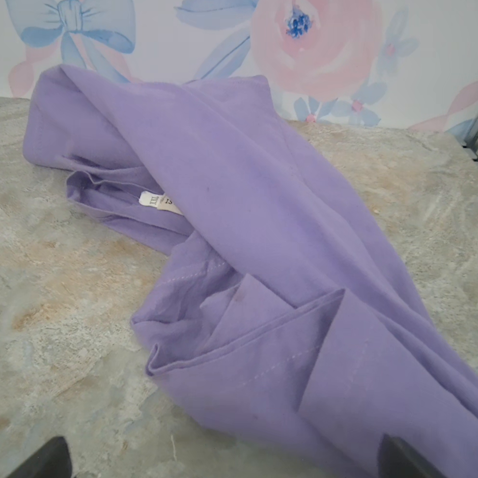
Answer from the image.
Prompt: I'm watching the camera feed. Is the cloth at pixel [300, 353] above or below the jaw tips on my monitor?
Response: The cloth at pixel [300, 353] appears above the jaw tips in the photo.

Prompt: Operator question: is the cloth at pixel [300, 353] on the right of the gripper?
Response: yes

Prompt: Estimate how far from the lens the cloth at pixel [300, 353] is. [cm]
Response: That's 14.8 centimeters.

